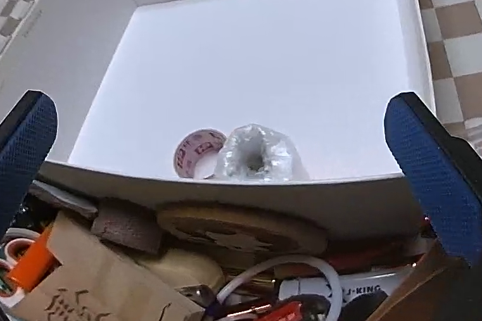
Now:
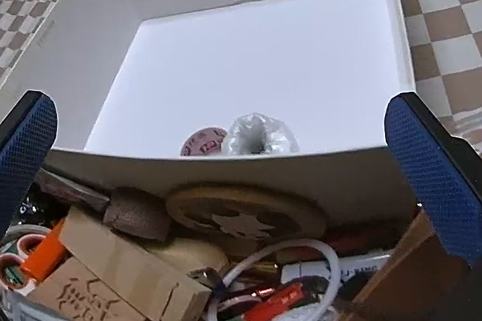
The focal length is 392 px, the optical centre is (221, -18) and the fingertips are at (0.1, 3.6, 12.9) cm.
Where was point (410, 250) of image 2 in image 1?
[420, 284]
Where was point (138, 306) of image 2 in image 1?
out of view
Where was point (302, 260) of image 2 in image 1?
[301, 276]
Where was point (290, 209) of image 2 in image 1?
[289, 231]
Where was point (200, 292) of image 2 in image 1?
[193, 313]
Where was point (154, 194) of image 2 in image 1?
[144, 206]
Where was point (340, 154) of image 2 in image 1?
[347, 184]
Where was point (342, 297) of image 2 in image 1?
out of view
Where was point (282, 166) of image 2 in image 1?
[283, 192]
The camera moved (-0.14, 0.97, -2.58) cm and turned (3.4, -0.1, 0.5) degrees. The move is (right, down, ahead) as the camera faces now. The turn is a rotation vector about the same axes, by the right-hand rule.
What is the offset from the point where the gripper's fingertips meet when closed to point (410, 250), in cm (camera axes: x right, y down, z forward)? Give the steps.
Match in image 1: (420, 284)
Lens distortion: too large to triangulate
Estimated depth ≈ 12.1 cm
Right of the camera ≈ 7.9 cm
Down from the camera ≈ 11.3 cm
From the fingertips = (right, down, depth) − fingertips = (7.9, 11.3, 12.1) − (0.1, 3.6, 12.9) = (7.8, 7.7, -0.8) cm
Between the fingers? no
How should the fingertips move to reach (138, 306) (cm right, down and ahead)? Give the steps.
Match in image 1: out of view, so can't triangulate
Estimated depth ≈ 16.4 cm
Right of the camera ≈ -4.8 cm
Down from the camera ≈ 18.7 cm
From the fingertips = (right, down, depth) − fingertips = (-4.8, 18.7, 16.4) − (0.1, 3.6, 12.9) = (-4.9, 15.1, 3.5) cm
Between the fingers? no
